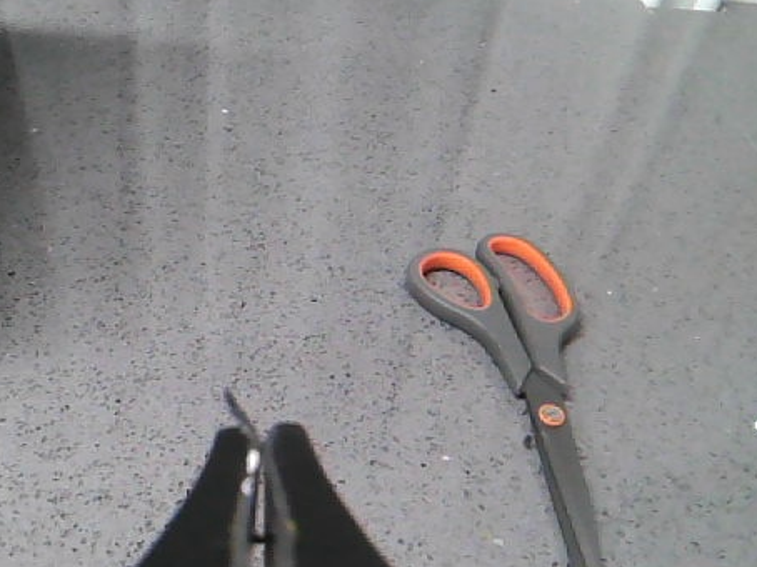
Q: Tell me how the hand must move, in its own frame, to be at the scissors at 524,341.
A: 12.1 centimeters to the right, 9.4 centimeters down, 23.7 centimeters forward.
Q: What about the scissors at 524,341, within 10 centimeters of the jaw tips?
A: No.
